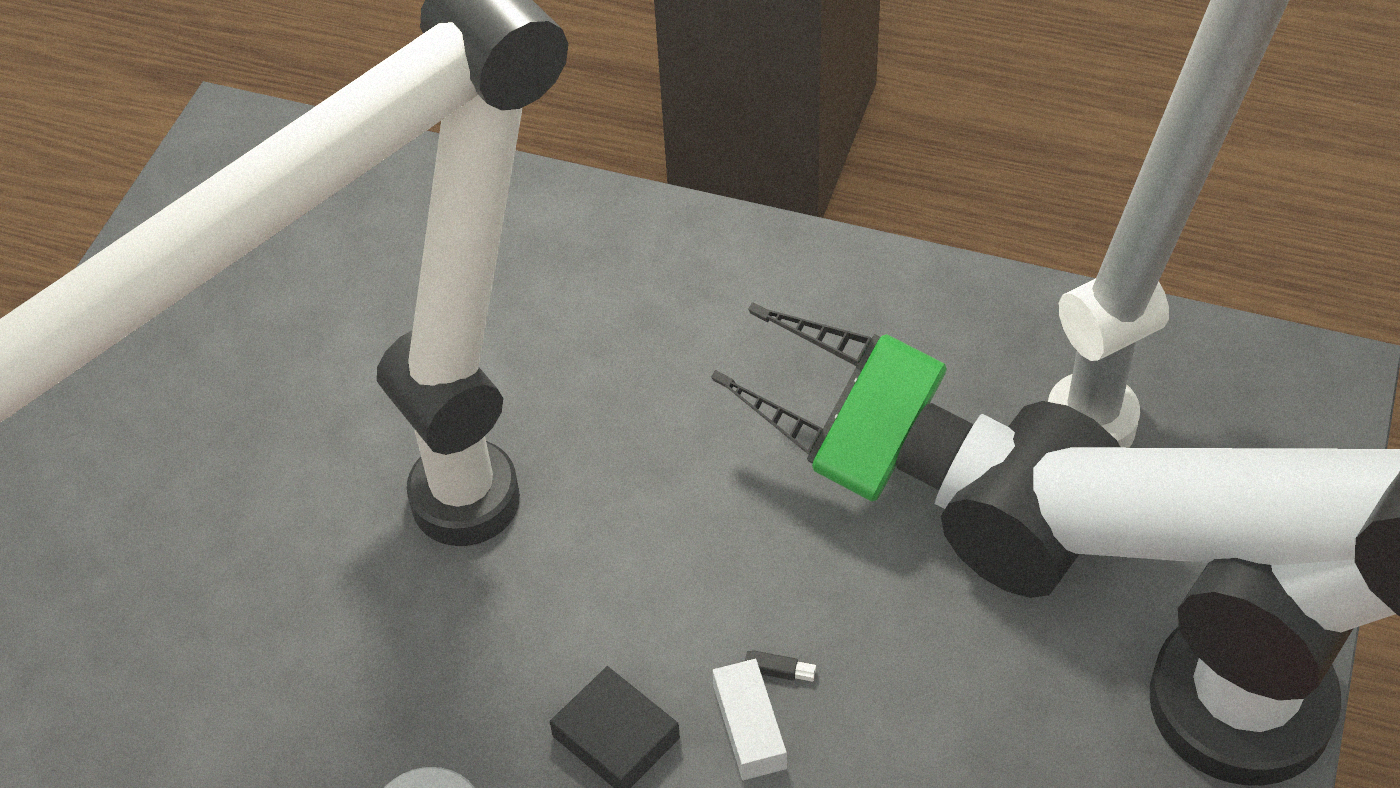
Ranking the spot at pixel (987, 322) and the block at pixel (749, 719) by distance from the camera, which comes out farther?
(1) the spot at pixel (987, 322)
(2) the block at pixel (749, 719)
(1) the spot at pixel (987, 322)

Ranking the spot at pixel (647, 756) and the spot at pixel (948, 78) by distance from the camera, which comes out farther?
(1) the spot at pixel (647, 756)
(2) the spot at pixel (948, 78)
(2) the spot at pixel (948, 78)

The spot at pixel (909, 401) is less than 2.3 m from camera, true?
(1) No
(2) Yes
(2) Yes

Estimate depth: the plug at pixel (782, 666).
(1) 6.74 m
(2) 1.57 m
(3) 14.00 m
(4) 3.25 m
(2) 1.57 m

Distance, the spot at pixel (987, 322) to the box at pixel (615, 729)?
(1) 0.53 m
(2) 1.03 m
(1) 0.53 m

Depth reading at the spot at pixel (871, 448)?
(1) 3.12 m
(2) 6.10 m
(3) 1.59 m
(3) 1.59 m

